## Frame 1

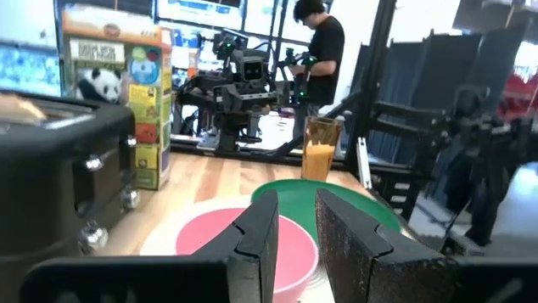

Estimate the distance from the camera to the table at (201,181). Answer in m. Approximately 0.60 metres.
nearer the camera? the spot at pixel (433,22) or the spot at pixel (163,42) The spot at pixel (163,42).
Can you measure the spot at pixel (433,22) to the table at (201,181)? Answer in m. Approximately 3.74 metres.
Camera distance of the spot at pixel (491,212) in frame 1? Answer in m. Approximately 1.02 metres.
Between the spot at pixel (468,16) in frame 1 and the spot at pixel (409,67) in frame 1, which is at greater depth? The spot at pixel (409,67) in frame 1.
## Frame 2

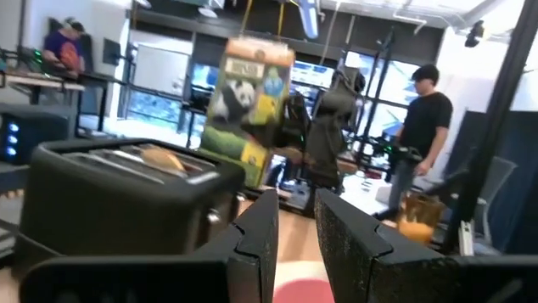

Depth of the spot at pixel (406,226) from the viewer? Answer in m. Approximately 0.61 metres.
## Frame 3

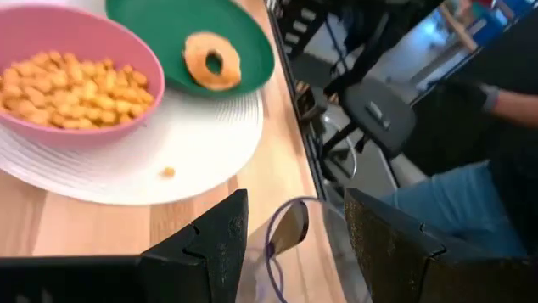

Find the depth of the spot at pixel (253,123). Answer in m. Approximately 0.43 metres.
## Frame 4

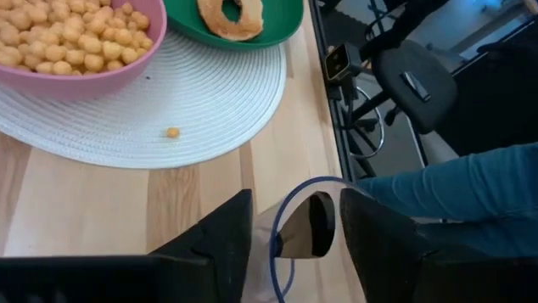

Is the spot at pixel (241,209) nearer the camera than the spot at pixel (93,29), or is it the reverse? The spot at pixel (241,209).
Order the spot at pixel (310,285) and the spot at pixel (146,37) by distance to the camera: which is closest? The spot at pixel (146,37).
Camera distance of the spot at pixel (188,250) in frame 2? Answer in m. Approximately 0.31 metres.
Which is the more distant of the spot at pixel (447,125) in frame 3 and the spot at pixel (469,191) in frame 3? The spot at pixel (447,125) in frame 3.
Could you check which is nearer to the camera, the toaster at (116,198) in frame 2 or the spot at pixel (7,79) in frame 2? The toaster at (116,198) in frame 2.
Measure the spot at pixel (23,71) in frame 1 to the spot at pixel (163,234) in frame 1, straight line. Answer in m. Approximately 4.34 metres.
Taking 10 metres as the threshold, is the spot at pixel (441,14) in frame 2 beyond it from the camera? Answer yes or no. No.
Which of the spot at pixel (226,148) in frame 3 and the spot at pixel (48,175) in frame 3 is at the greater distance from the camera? The spot at pixel (226,148) in frame 3.
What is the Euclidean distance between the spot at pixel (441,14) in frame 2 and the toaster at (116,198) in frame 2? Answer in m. Approximately 5.02 metres.
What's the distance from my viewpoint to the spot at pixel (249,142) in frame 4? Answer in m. Approximately 0.32 metres.
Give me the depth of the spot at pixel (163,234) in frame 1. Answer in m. Approximately 0.40 metres.
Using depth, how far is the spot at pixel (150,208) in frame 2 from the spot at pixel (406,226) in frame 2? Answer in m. Approximately 0.55 metres.
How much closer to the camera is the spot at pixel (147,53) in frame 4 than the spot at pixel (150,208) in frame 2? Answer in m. 0.07 metres.
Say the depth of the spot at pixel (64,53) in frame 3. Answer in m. Approximately 0.29 metres.
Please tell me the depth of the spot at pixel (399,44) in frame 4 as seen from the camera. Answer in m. Approximately 1.20 metres.
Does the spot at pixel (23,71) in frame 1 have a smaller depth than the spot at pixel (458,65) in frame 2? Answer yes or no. Yes.
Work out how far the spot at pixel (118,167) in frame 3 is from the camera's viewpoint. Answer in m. Approximately 0.29 metres.
